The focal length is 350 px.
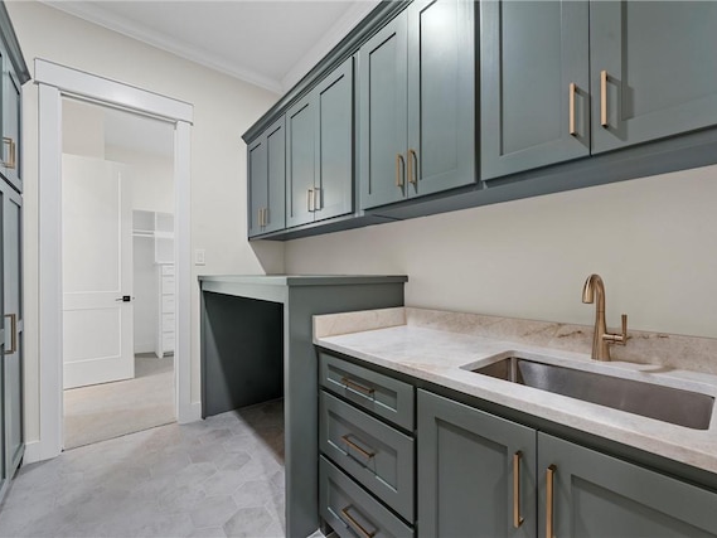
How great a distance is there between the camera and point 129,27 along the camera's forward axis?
226 centimetres

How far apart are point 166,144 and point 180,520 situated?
14.0 feet

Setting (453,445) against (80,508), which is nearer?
(453,445)

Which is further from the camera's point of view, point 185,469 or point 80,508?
point 185,469

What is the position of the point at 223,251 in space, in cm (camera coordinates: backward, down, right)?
(-274, -14, -108)

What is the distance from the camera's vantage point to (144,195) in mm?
4581

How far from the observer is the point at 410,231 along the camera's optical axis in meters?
1.97

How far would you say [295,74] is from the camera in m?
2.81

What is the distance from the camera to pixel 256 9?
2.17 m

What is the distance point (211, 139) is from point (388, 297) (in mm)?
1921

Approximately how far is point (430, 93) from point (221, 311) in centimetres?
216

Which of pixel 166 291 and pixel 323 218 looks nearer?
pixel 323 218

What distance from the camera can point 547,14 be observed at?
3.40 ft

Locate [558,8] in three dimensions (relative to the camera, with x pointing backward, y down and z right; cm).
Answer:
(-101, -75, 57)

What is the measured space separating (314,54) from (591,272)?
2.37 meters

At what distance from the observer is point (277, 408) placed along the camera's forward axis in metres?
2.80

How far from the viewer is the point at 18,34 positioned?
1.95 metres

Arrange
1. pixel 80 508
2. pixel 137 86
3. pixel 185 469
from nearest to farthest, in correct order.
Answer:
pixel 80 508 < pixel 185 469 < pixel 137 86

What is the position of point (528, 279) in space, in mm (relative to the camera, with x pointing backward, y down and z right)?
(-1468, 42, 705)

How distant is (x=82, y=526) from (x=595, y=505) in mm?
1960

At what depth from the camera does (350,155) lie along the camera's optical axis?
5.70 feet

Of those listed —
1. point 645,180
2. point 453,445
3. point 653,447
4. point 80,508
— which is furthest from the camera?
point 80,508

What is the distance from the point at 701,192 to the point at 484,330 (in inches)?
33.2
